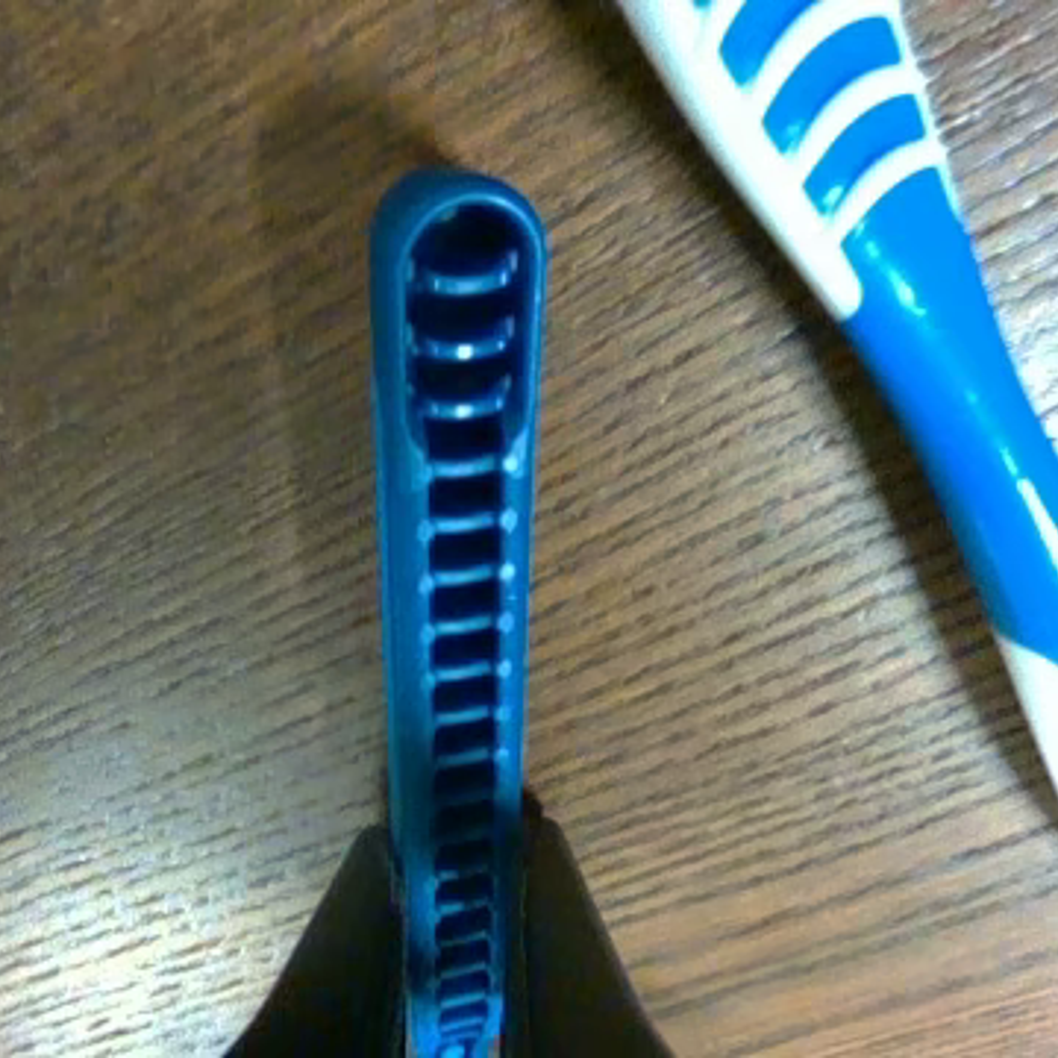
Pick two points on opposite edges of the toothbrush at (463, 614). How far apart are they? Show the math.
True size ≈ 1.1 cm
Edges: (383, 614), (527, 614)
Size in pixels = 527 − 383 = 144 px
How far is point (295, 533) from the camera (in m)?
0.083
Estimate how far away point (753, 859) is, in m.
0.097
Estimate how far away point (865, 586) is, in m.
0.082
